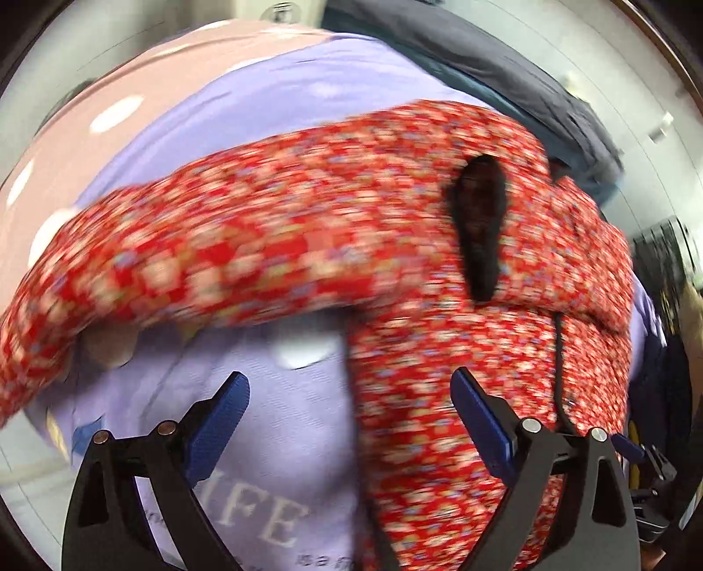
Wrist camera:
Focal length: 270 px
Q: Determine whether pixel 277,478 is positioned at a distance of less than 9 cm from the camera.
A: No.
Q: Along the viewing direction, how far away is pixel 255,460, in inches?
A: Around 5.1 in.
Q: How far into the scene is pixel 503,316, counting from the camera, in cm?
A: Maybe 17.2 cm.
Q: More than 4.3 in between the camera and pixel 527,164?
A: Yes.
